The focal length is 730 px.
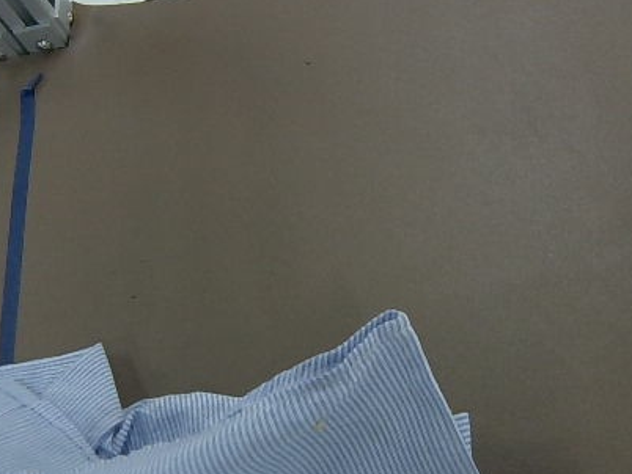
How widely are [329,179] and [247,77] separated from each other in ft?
0.305

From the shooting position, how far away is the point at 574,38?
0.416 metres

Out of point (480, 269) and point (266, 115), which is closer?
point (480, 269)

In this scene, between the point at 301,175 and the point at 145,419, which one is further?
the point at 301,175

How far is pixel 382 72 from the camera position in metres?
0.432

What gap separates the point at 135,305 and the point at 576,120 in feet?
0.853

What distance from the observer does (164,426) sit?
36.4 centimetres

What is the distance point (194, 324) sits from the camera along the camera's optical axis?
15.19 inches

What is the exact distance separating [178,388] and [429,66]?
23.1 centimetres

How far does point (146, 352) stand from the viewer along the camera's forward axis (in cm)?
38.5

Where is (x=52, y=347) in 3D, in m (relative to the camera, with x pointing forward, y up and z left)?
(0.397, -0.060, 0.143)

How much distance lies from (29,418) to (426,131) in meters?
0.263

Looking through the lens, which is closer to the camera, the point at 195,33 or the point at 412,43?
the point at 412,43

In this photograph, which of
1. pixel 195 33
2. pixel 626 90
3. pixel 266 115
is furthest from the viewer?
pixel 195 33

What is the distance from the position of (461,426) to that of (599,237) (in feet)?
0.396

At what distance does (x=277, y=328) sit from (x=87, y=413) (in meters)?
0.106

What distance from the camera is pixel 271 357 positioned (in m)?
0.369

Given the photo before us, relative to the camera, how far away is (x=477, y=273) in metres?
0.367

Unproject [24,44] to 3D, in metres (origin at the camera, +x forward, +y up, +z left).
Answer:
(0.479, 0.126, 0.190)

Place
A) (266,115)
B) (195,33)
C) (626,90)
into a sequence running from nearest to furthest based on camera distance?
(626,90)
(266,115)
(195,33)

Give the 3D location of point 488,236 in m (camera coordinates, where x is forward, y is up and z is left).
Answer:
(0.374, 0.000, -0.089)

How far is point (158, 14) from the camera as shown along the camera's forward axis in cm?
48.6

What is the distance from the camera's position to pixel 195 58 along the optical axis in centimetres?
46.4
